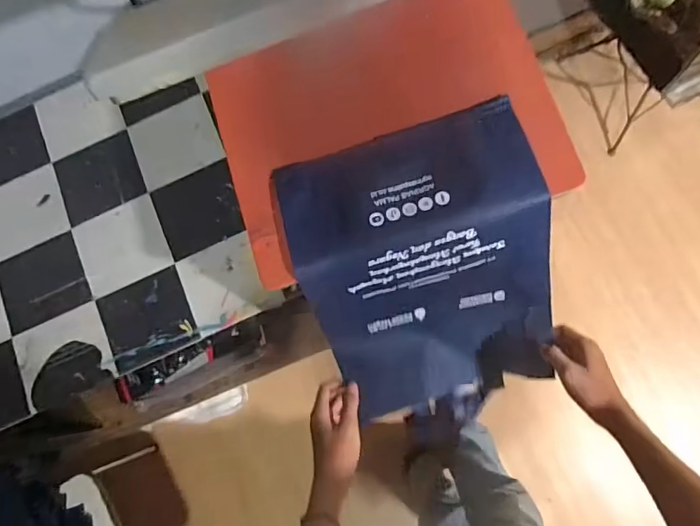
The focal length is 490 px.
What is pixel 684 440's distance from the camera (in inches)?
53.90

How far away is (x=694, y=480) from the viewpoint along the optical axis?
48.1 cm

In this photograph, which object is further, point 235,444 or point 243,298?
point 235,444

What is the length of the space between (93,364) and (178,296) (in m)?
0.18

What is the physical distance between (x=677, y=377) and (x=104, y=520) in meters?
1.54

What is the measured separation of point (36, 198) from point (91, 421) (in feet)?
2.06

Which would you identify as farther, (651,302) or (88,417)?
(651,302)

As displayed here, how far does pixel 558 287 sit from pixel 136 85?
152.0 centimetres

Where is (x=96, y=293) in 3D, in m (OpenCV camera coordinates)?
(-0.396, 0.048, 0.759)

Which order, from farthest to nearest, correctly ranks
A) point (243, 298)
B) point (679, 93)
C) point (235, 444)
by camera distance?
point (235, 444)
point (679, 93)
point (243, 298)

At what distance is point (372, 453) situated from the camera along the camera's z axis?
4.545 ft

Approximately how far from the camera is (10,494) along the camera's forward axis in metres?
1.04

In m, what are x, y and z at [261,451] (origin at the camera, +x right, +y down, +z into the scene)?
(-0.277, 0.591, 1.525)

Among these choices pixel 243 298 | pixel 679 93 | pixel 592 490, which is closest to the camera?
pixel 243 298

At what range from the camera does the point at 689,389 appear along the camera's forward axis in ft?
4.57

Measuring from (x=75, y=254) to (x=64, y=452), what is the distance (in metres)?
0.61

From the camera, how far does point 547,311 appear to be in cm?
63.9

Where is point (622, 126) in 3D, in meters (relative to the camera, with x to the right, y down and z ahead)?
(0.839, -0.419, 1.494)

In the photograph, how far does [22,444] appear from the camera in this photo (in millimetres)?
1055

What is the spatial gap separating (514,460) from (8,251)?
1326 millimetres

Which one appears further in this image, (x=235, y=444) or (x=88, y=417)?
(x=235, y=444)

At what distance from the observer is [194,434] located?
57.38 inches

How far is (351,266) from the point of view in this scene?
59.1 cm
